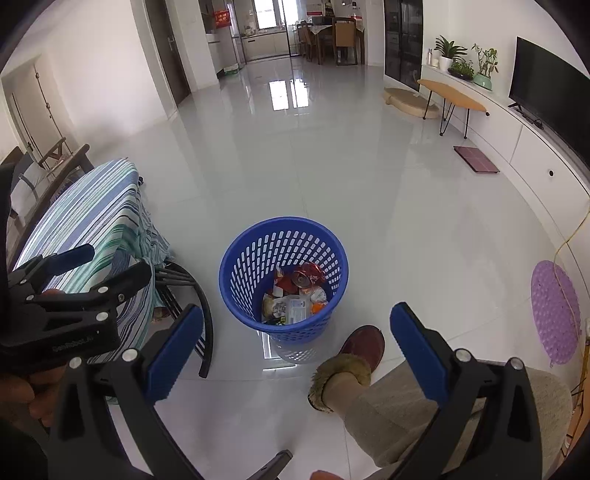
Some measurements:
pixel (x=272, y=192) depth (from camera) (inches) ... 38
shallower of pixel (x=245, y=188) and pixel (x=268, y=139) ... pixel (x=245, y=188)
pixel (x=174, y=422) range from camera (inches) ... 17
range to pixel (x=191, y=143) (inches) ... 57
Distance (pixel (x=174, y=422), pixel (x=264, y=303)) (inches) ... 19
